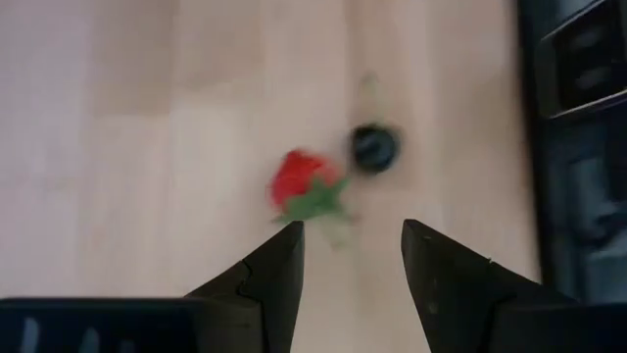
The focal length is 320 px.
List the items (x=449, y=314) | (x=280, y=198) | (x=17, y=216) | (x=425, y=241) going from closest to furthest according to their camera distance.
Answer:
(x=449, y=314)
(x=425, y=241)
(x=280, y=198)
(x=17, y=216)

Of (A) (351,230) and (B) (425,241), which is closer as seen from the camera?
(B) (425,241)

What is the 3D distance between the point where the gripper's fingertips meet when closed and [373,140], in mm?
58

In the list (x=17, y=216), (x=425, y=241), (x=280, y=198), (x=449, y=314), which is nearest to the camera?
(x=449, y=314)

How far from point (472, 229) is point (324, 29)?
13.5 centimetres

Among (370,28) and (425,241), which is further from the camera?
(370,28)

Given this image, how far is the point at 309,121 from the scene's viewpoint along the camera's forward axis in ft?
0.559

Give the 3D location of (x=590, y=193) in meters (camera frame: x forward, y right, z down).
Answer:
(0.160, 0.140, 0.007)

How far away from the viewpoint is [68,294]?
0.511 feet

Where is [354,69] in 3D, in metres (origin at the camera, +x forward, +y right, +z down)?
(0.175, 0.021, -0.061)

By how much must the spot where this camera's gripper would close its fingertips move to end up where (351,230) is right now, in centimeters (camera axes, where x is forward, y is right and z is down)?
(5.5, 0.8, 0.7)

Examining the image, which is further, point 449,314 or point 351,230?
point 351,230

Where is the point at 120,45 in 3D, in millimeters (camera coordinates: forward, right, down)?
(172, -107, -73)

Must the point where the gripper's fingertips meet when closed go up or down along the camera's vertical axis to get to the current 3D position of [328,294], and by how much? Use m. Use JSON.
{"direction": "down", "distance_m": 0.039}

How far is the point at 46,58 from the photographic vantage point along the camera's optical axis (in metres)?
0.170

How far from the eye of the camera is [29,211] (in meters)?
0.160

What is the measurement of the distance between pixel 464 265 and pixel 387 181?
0.099 metres

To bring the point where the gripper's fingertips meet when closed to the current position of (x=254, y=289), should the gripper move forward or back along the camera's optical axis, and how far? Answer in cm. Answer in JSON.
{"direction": "back", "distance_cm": 4.8}

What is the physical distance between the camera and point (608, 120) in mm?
140

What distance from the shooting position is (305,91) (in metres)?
0.172

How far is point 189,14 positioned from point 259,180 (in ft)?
0.334

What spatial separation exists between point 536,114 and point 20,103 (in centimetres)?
27.5

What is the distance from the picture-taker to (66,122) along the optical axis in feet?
0.544

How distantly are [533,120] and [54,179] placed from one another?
25.5cm

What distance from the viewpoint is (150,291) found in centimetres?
15.7

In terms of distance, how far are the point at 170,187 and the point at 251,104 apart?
60mm

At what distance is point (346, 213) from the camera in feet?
0.542
